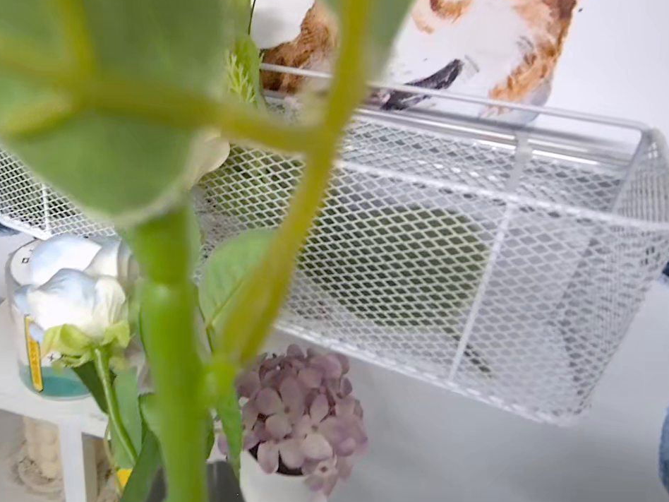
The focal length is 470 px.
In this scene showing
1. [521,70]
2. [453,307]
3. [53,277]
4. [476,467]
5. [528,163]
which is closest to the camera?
[53,277]

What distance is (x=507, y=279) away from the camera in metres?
0.250

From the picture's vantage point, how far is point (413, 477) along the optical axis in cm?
48.7

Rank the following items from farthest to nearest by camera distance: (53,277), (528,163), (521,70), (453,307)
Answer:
(521,70) > (528,163) > (453,307) > (53,277)

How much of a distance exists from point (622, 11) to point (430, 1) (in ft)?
0.328

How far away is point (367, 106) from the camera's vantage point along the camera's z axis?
36.1 cm

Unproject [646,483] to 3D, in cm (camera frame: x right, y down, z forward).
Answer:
(21.3, 15.5, 43.6)

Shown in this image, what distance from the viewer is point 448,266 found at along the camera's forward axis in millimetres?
254

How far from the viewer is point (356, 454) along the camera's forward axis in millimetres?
344

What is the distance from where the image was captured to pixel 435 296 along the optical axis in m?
0.264

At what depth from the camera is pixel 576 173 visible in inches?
12.27

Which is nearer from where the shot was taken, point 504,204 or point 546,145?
point 504,204

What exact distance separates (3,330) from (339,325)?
0.927 ft

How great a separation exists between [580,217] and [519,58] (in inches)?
5.84

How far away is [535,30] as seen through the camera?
328 mm

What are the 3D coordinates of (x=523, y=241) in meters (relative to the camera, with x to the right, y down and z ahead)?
(0.076, -0.005, 0.238)

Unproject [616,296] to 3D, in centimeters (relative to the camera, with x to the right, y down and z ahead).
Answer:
(11.2, 1.6, 24.5)

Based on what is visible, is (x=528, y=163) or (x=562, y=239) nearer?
(x=562, y=239)

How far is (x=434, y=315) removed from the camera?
0.268 metres

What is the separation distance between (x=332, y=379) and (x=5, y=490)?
400 mm

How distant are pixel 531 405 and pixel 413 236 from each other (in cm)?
9.6

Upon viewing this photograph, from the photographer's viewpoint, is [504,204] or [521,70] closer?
[504,204]

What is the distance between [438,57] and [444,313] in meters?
0.169
